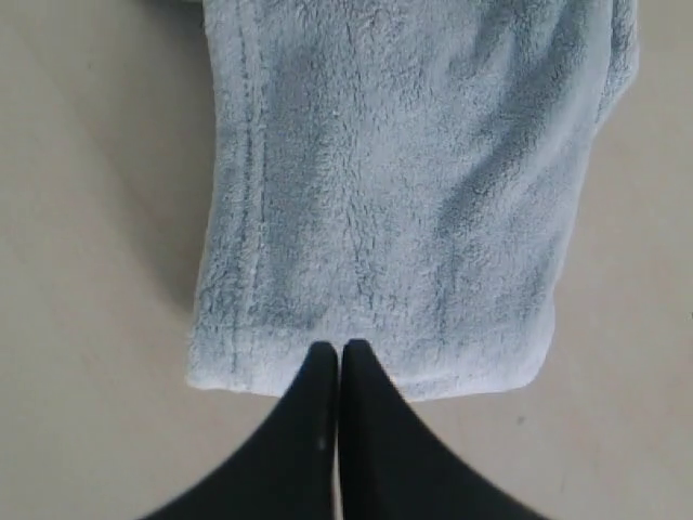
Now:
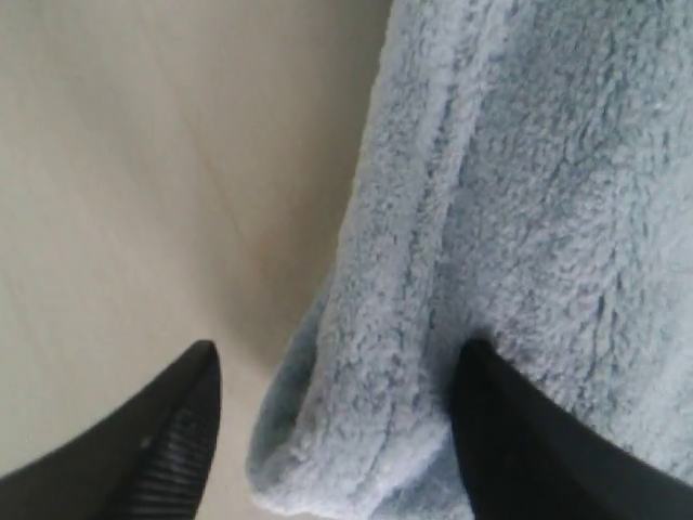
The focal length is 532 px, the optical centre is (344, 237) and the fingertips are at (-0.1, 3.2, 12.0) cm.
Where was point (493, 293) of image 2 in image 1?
[295, 229]
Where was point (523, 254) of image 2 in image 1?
[303, 202]
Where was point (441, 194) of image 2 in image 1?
[255, 187]
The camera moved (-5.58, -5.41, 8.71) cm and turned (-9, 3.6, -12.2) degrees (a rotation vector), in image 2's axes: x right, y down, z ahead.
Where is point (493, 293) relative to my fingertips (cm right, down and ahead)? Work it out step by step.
Same point in image 1: (295, 229)
Lens distortion: small
With the camera's turn undone = (295, 229) rotated by (9, -3.6, 12.2) degrees = (272, 131)
Shift in x = 272 - 493 = -221 px
Pixels from centre = 272 - 344 = -72 px
Depth = (focal length * move right - pixels from centre * move ahead) / shift = (532 * (-5.58) - (-72) * 8.71) / (-221) = (-2968.56 - (-627.12)) / (-221) = -2341.44 / (-221) = 10.6 cm
Right of the camera = (x - centre x) * depth / focal length = (493 - 344) * 10.6 / 532 = 3.0 cm
Down from the camera = (y - centre y) * depth / focal length = (293 - 237) * 10.6 / 532 = 1.1 cm
From the fingertips = (right, down, depth) - fingertips = (3.0, 1.1, 10.6) - (-0.1, 3.2, 12.0) = (3.1, -2.1, -1.4) cm
Would the fingertips close on that exact spot? no
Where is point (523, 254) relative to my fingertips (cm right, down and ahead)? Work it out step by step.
Same point in image 1: (303, 202)
Lens distortion: small
With the camera's turn undone = (303, 202) rotated by (9, -3.6, 12.2) degrees = (286, 105)
Shift in x = 286 - 523 = -237 px
Pixels from centre = 286 - 344 = -58 px
Depth = (focal length * move right - pixels from centre * move ahead) / shift = (532 * (-5.58) - (-58) * 8.71) / (-237) = (-2968.56 - (-505.18)) / (-237) = -2463.38 / (-237) = 10.4 cm
Right of the camera = (x - centre x) * depth / focal length = (523 - 344) * 10.4 / 532 = 3.5 cm
Down from the camera = (y - centre y) * depth / focal length = (254 - 237) * 10.4 / 532 = 0.3 cm
From the fingertips = (right, down, depth) - fingertips = (3.5, 0.3, 10.4) - (-0.1, 3.2, 12.0) = (3.6, -2.9, -1.6) cm
Would the fingertips close on that exact spot? no
